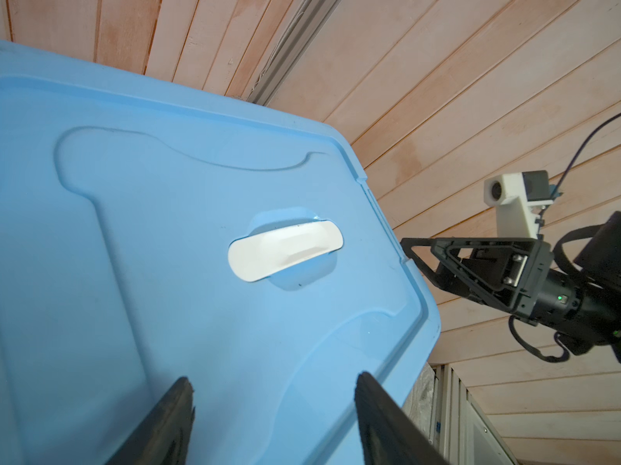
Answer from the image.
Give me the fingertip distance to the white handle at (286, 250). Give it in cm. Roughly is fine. About 9 cm from the white handle at (286, 250).
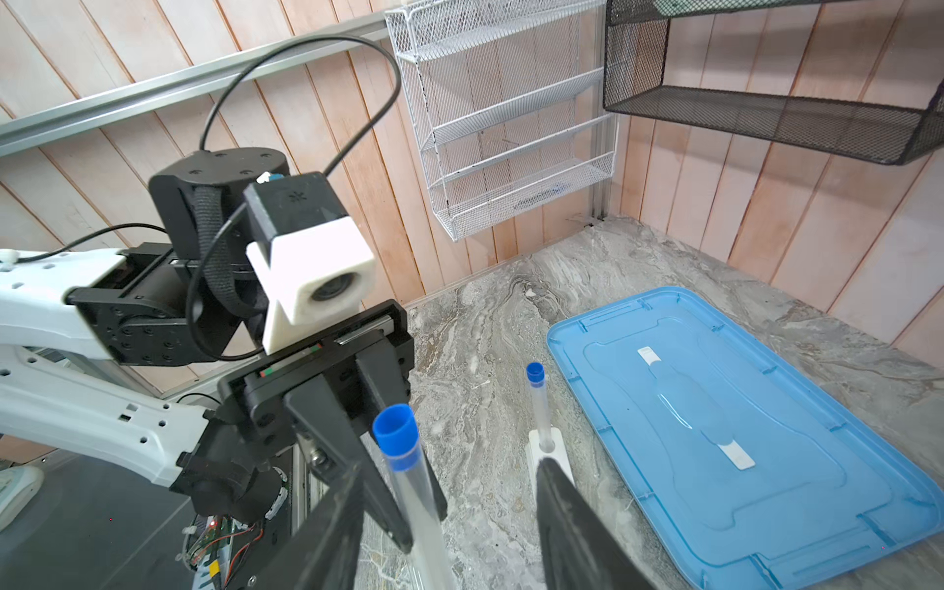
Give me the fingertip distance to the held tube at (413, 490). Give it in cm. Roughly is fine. About 4 cm from the held tube at (413, 490).
